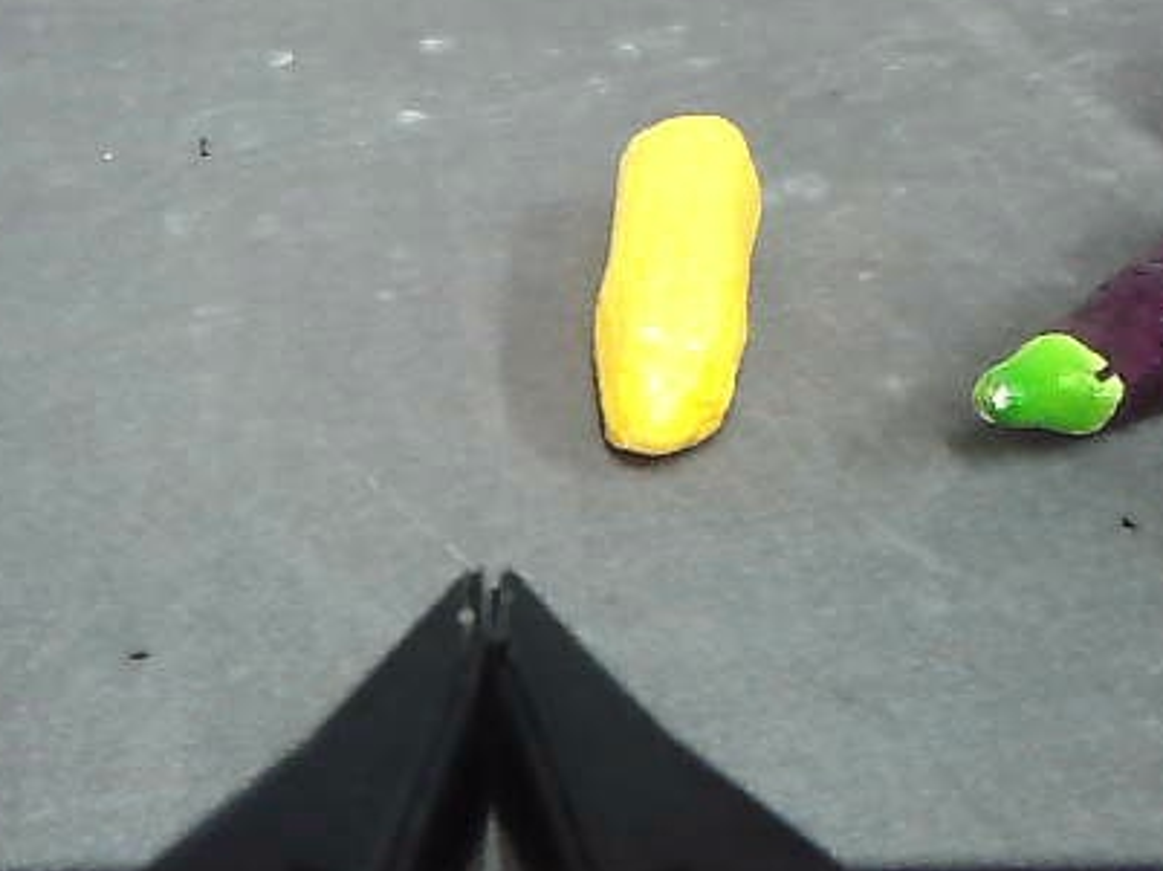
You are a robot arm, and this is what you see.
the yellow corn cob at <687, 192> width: 1.4 inches
